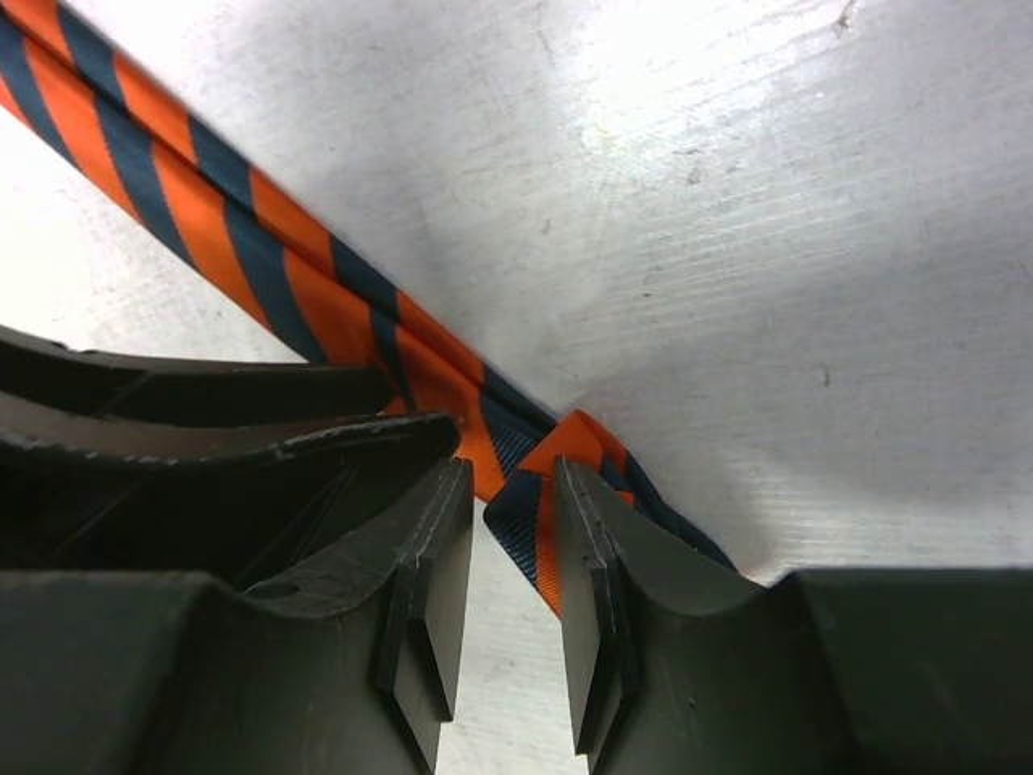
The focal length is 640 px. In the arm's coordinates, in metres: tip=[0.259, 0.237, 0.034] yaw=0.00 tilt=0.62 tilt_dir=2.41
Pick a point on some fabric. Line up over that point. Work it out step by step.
Fabric: at (73, 89)
Where the gripper would land: (554, 409)
Error right in the picture ≈ -0.167 m
Error up in the picture ≈ 0.077 m
Picture right, in the arm's axes = (cos(yaw), sin(yaw)) = (cos(0.00), sin(0.00)) = (1.000, 0.000)
Picture up, in the arm's axes = (-sin(yaw), cos(yaw)) = (0.000, 1.000)
Move = error right · picture right + error up · picture up = -0.167 · (1.000, 0.000) + 0.077 · (0.000, 1.000) = (-0.167, 0.077) m
Target = tip + move = (0.259, 0.237) + (-0.167, 0.077) = (0.092, 0.314) m
Length of the move = √((-0.167)² + 0.077²) = 0.184 m
Lined up already (within 0.02 m)? 0.184 ≥ 0.02, so no
